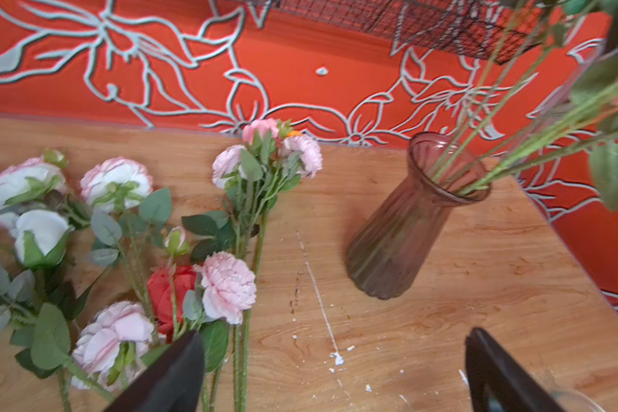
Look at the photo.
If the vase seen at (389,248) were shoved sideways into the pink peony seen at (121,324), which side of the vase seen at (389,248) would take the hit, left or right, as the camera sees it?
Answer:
left
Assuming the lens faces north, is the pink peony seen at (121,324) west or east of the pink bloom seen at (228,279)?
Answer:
west
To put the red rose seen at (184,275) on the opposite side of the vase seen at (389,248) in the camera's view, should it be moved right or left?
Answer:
right
